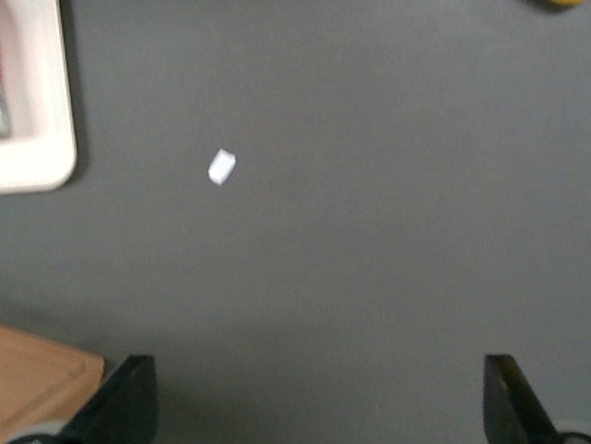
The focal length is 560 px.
<question>For this image, determine the depth of the spot at pixel <372, 253>. Use inches.</question>
<answer>22.3 in</answer>
<question>Is the tray near <25, 138> nearer than 50 in to the camera or not?</question>
<answer>yes</answer>
<question>Depth to the spot at pixel <52, 392>, please. Use inches.</question>
<answer>20.8 in</answer>
<question>How much is the distance from the spot at pixel <559, 197> to the spot at pixel <567, 382> in inches?</question>
<answer>7.6 in</answer>
<question>Is the spot at pixel <559, 197> less than 40 in from the camera?</question>
<answer>yes</answer>
<question>Need depth of the spot at pixel <399, 378> from the camera. Use inches.</question>
<answer>22.9 in</answer>
